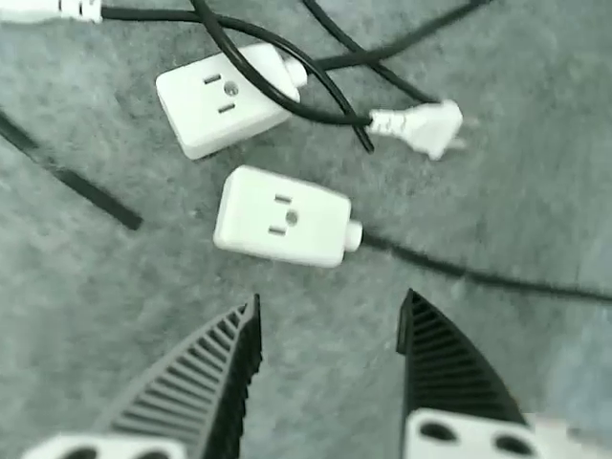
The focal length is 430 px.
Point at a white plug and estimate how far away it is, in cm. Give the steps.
Position in the image: (277, 217)
Endpoints: (220, 204), (361, 234)
Size in the image = sqrt((361 - 220)^2 + (234 - 204)^2) = 144 px
Real size: about 5.9 cm
Depth = focal length * real size / size in the image = 430 * 5.9 / 144 = 17.6 cm
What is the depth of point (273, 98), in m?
0.17
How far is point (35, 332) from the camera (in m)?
0.15
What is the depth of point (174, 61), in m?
0.18
